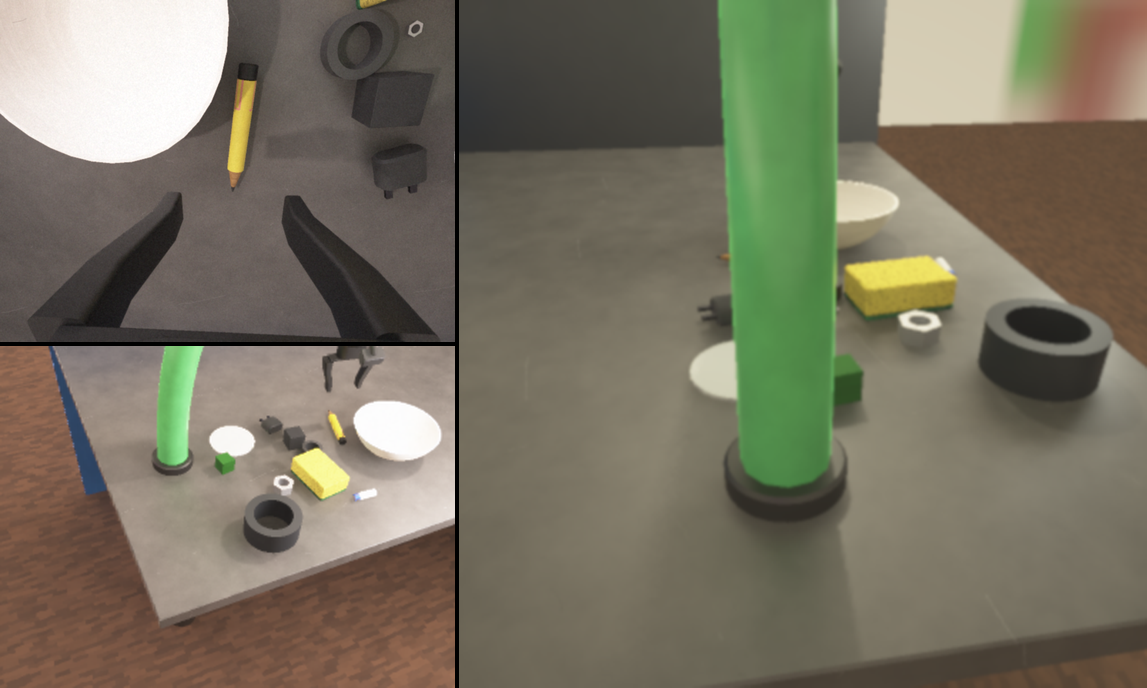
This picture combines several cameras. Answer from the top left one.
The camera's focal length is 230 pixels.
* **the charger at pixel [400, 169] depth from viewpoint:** 211mm
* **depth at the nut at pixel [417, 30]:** 182mm
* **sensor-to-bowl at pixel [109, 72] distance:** 210mm
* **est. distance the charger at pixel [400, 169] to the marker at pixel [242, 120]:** 149mm
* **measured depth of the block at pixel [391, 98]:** 173mm
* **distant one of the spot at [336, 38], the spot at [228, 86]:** The spot at [228, 86]
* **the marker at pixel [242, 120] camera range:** 208mm
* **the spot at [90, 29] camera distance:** 195mm
